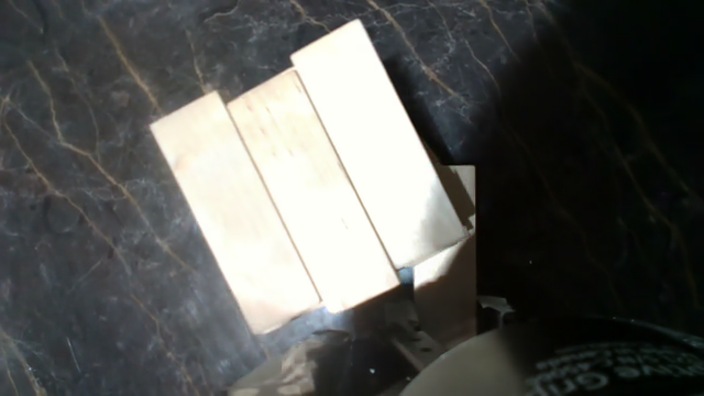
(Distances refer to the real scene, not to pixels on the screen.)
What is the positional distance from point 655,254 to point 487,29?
121 mm

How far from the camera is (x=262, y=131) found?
157 mm

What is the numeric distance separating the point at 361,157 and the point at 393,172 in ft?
0.036

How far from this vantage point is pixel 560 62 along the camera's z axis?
217 millimetres

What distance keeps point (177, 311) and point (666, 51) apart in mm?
247

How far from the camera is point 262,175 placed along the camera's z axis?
157 millimetres

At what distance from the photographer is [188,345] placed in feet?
0.775

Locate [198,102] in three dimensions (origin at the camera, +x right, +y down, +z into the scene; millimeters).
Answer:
(-51, -31, 158)

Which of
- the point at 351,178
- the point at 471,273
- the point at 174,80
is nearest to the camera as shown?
the point at 351,178

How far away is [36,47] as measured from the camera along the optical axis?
240 millimetres

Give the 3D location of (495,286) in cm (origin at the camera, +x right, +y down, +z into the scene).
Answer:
(6.0, 3.8, 22.1)

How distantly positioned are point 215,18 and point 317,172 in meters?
0.120

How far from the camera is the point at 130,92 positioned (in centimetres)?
23.6

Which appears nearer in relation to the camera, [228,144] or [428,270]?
[228,144]

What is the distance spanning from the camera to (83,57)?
23.8 cm

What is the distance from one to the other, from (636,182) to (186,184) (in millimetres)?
182

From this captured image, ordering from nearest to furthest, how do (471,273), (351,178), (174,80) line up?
(351,178) → (471,273) → (174,80)

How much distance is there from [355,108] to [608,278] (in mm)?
141

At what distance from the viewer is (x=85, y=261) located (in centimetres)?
24.0

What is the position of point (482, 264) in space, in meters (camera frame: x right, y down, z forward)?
(0.055, 0.028, 0.222)

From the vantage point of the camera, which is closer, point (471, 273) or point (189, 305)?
point (471, 273)

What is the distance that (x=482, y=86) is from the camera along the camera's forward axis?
0.722ft

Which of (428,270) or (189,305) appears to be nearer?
(428,270)
